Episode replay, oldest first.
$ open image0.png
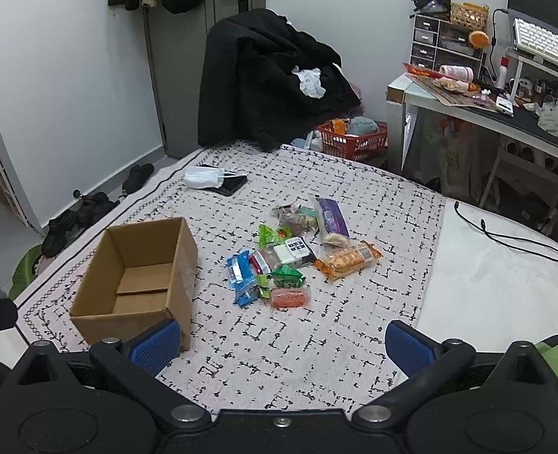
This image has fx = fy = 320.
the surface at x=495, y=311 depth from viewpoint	17.7 in
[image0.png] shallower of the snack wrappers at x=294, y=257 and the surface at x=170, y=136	The snack wrappers at x=294, y=257
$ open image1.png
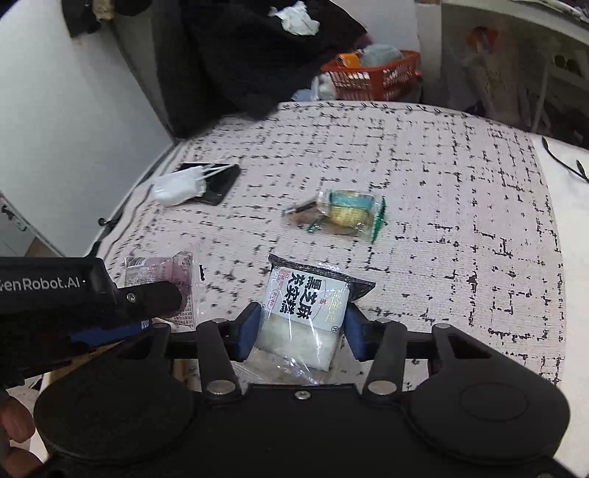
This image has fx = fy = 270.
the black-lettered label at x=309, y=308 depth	5.3 in
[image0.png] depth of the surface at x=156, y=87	66.3 in
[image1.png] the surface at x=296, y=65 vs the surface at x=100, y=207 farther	The surface at x=100, y=207
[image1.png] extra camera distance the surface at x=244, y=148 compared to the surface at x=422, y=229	7.0 in
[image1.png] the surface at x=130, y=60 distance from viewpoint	40.4 in
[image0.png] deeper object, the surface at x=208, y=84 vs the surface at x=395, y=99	The surface at x=208, y=84
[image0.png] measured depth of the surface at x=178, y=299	16.4 in
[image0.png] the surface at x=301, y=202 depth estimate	27.4 in
